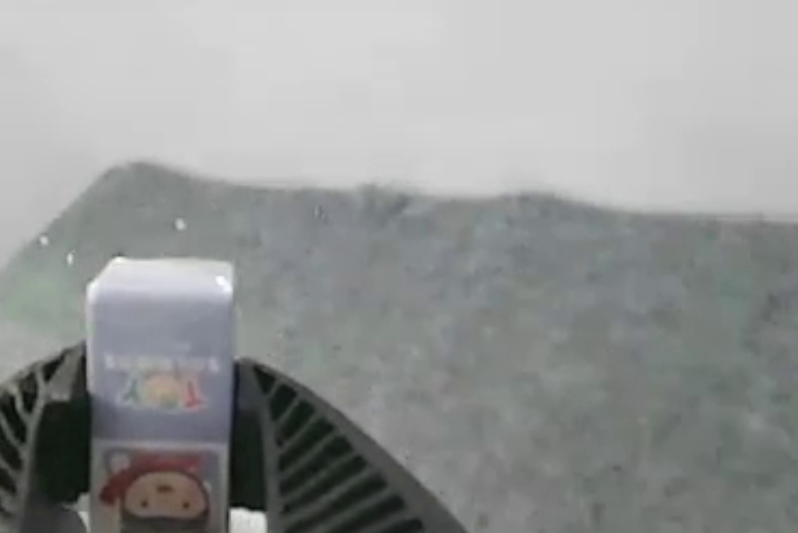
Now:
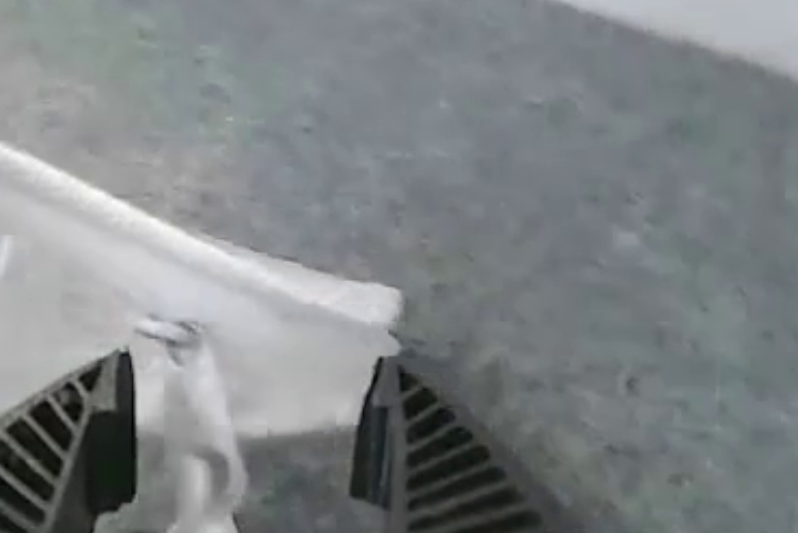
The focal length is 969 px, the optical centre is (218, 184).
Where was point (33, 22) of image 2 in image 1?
hidden
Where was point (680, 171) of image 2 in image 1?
[790, 345]
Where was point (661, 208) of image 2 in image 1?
[782, 384]
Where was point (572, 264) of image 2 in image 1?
[714, 458]
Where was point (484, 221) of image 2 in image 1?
[622, 435]
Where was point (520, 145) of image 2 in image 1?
[637, 355]
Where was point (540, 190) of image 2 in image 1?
[666, 394]
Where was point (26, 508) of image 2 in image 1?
on the gripper
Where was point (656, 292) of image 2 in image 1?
out of view
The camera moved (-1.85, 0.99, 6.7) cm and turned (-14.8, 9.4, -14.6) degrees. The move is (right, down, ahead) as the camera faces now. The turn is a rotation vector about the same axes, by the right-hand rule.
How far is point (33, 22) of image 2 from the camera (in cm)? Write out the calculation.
Match in image 1: hidden, so can't triangulate
Depth by eye: about 45.1 cm
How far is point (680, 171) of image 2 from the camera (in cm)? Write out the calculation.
Match in image 1: (790, 345)
Lens distortion: small
Without the rotation = (790, 345) rotated by (14.8, -9.4, 14.6) degrees = (561, 199)
Shift in x = 561 - 680 = -119 px
Pixels from centre = 561 - 218 = 343 px
Depth = (focal length * move right - pixels from centre * move ahead) / shift = (969 * (-1.85) - 343 * 6.7) / (-119) = (-1792.65 - 2298.1) / (-119) = -4090.75 / (-119) = 34.4 cm
